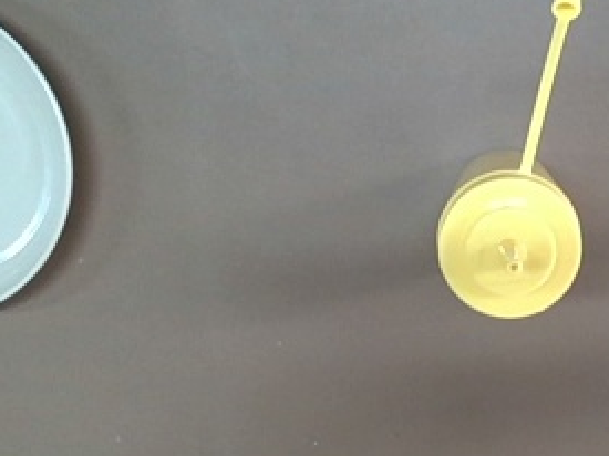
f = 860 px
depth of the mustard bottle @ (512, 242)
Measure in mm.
About 347 millimetres
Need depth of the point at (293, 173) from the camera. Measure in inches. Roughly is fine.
About 21 inches
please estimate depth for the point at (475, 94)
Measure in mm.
About 506 millimetres
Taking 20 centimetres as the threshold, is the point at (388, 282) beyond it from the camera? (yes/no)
Yes
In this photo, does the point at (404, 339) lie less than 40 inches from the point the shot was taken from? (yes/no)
Yes
